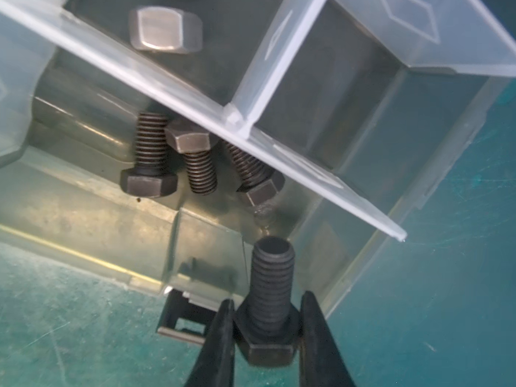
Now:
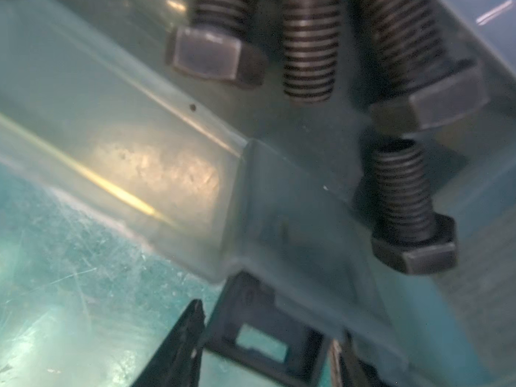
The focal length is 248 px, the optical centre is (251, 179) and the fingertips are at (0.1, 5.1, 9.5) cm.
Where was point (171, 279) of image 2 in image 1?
[133, 315]
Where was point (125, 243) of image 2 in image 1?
[95, 296]
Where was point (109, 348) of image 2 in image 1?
out of view
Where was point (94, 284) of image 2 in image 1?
[68, 335]
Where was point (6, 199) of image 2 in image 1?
out of view
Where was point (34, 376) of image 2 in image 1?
out of view
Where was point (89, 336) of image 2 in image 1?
[63, 385]
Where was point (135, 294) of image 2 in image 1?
[104, 335]
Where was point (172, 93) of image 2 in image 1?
[124, 195]
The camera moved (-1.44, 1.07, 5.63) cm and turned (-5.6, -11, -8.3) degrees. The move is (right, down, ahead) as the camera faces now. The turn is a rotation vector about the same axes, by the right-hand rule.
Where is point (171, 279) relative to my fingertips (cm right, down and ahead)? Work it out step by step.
Same point in image 1: (133, 315)
Lens distortion: small, but non-square pixels can throw off triangulation
Depth ≈ 10.9 cm
Right of the camera ≈ -3.6 cm
Down from the camera ≈ 4.1 cm
Offset = (right, down, depth) - fingertips = (-3.6, 4.1, 10.9) - (0.1, 5.1, 9.5) = (-3.7, -1.0, 1.4) cm
Is that point where the fingertips would close? no
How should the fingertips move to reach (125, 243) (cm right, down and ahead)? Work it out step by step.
Same point in image 1: (95, 296)
Lens distortion: small
Without the rotation = (95, 296) rotated by (5.6, 11, 8.3) degrees = (148, 241)
Parallax in x = 148 - 125 = 23 px
Pixels from centre = 148 - 251 = -103 px
Depth = (focal length · move right - pixels from centre · move ahead) / parallax = (248 · (-1.44) - (-103) · 5.63) / 23 = (-357.12 - (-579.89)) / 23 = 222.77 / 23 = 9.7 cm
Right of the camera = (x - centre x) · depth / focal length = (125 - 251) · 9.7 / 248 = -4.9 cm
Down from the camera = (y - centre y) · depth / focal length = (243 - 179) · 9.7 / 248 = 2.5 cm
Offset = (right, down, depth) - fingertips = (-4.9, 2.5, 9.7) - (0.1, 5.1, 9.5) = (-5.0, -2.6, 0.2) cm
Is that point where the fingertips would close? no
